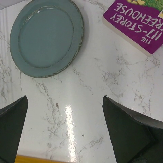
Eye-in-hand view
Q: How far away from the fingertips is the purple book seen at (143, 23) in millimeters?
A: 231 mm
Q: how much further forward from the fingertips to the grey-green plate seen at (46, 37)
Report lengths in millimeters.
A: 237 mm
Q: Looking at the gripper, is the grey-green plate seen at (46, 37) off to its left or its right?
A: left
